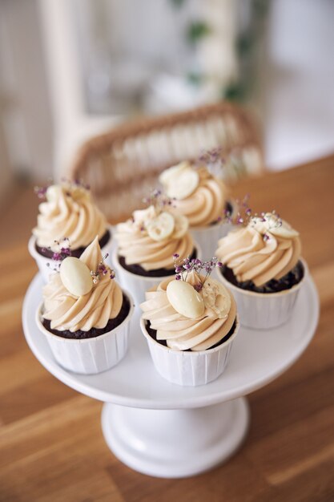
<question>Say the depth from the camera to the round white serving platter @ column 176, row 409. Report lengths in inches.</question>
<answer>23.1 in.</answer>
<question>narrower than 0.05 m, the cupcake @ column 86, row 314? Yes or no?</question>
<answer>No.</answer>
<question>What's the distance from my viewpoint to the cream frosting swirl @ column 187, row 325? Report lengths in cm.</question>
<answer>57.9 cm.</answer>
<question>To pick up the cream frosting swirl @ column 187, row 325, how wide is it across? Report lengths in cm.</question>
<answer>6.2 cm.</answer>
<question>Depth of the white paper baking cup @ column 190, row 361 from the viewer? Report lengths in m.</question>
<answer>0.580 m.</answer>
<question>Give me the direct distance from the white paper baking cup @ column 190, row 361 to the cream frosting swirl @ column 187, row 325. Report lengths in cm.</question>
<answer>2.4 cm.</answer>
